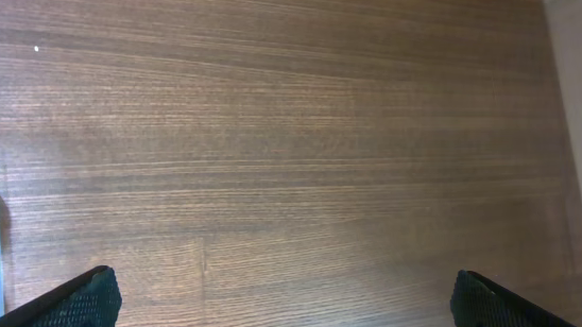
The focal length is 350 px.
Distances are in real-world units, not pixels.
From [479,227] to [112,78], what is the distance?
16.65 inches

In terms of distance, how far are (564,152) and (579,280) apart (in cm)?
16.4

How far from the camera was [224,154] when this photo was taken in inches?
12.95

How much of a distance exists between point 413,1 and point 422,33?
1.63 inches

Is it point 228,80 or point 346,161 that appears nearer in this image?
point 228,80

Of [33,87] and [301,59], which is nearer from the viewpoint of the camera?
[33,87]

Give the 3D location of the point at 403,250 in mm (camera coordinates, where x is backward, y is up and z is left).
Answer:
(-372, -93, -120)

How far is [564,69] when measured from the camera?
0.468 metres

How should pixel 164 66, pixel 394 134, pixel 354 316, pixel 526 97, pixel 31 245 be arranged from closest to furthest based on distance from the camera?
pixel 31 245 < pixel 164 66 < pixel 354 316 < pixel 394 134 < pixel 526 97

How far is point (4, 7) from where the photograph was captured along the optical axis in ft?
0.948

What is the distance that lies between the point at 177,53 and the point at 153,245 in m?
0.181

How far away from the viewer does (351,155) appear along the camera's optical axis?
367 millimetres

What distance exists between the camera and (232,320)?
1.025ft

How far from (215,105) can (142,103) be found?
0.066 m

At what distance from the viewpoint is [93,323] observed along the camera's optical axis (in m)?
0.083

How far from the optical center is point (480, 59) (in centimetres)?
43.8

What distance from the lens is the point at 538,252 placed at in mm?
425

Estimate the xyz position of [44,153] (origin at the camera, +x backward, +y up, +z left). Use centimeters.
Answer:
(-28.5, 0.9, 20.9)

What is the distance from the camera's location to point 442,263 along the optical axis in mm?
383

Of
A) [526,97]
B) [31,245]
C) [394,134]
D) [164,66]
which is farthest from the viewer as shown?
[526,97]

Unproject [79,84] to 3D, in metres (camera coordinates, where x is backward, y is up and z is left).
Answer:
(-0.299, 0.070, 0.188)

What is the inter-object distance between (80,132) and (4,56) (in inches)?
3.46
